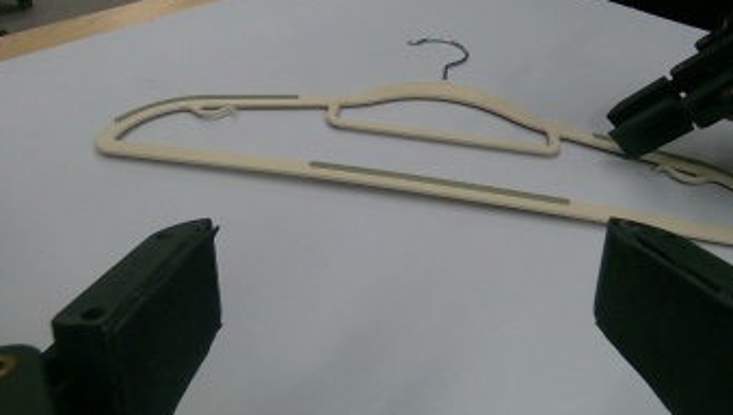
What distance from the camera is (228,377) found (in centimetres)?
18.6

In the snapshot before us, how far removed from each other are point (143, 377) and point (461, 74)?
1.150 feet

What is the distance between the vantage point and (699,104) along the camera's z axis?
26.4 cm

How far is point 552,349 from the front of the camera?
0.204 m

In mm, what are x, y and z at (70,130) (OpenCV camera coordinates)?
(-188, -49, 295)

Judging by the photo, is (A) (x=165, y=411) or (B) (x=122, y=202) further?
(B) (x=122, y=202)

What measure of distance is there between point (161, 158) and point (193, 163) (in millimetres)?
20

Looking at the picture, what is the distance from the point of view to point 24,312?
0.201m

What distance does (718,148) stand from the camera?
32.0 centimetres

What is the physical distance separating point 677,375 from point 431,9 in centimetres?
44.2

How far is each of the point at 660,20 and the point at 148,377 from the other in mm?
558

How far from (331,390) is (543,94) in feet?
0.915

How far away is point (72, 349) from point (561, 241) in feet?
0.776

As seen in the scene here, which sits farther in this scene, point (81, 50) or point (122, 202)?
point (81, 50)

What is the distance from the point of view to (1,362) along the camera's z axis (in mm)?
62

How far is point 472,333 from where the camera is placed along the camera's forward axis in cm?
20.8

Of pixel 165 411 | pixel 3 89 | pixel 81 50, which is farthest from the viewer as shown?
pixel 81 50

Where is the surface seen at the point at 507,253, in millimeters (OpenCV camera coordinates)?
(72, 24, 242)

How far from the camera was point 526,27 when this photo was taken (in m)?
0.444

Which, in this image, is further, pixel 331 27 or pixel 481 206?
pixel 331 27

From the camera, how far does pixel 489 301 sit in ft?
0.721

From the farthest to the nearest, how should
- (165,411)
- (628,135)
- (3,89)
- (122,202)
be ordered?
1. (3,89)
2. (628,135)
3. (122,202)
4. (165,411)

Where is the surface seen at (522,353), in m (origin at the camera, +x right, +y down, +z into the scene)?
(0.067, 0.063, 0.202)
